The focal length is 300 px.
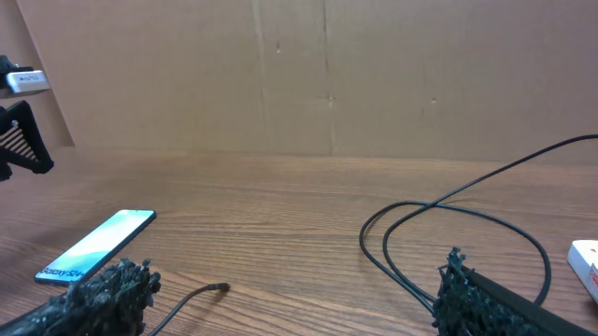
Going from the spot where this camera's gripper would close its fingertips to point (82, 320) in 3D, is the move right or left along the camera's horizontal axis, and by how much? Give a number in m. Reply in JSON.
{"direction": "left", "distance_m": 0.047}

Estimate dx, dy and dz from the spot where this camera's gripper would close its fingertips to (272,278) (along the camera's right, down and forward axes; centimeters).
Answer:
(-2.7, 9.5, 25.7)

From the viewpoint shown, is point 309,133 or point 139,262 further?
point 309,133

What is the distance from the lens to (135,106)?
0.797 metres

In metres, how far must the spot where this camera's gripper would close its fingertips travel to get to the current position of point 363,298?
0.251

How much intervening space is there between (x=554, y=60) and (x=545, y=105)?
0.237ft

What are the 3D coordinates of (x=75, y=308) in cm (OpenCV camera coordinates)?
(-4.7, 3.0, 6.4)

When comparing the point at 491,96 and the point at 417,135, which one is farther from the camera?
the point at 417,135

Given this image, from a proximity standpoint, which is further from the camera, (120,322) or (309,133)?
(309,133)

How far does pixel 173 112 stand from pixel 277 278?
0.568 metres

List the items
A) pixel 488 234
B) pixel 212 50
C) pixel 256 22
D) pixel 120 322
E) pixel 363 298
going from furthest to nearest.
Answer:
pixel 212 50 > pixel 256 22 > pixel 488 234 > pixel 363 298 > pixel 120 322

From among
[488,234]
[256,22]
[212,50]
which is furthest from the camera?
[212,50]

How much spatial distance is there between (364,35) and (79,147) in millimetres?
891

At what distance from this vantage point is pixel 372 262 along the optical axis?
35.8 centimetres

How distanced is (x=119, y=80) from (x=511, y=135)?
0.893 metres

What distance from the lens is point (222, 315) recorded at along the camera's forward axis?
1.024 feet

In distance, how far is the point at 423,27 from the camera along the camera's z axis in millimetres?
512

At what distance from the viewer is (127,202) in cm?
56.7

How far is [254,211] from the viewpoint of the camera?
0.488m

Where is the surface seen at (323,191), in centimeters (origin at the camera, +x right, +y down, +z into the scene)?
(4.7, 4.3, 52.1)

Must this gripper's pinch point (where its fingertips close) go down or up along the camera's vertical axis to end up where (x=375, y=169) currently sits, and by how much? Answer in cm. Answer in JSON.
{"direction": "up", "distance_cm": 3.0}

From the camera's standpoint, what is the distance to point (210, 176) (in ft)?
2.059

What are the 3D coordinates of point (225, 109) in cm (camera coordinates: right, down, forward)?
(-16.4, -13.3, 70.8)

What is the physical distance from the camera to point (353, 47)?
562 mm

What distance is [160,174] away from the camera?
2.206 feet

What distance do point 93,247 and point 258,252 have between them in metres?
0.242

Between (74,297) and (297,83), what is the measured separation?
597 mm
